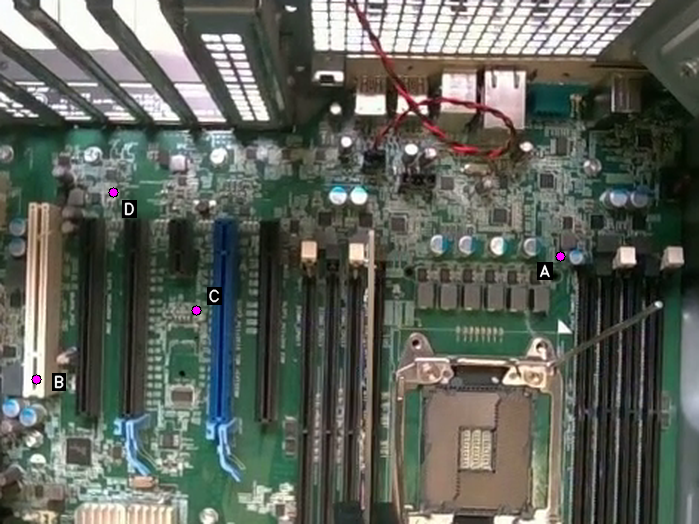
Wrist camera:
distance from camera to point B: 25 centimeters.
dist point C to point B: 8 centimeters.
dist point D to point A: 21 centimeters.
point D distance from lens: 27 centimeters.
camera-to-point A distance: 27 centimeters.
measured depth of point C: 26 centimeters.
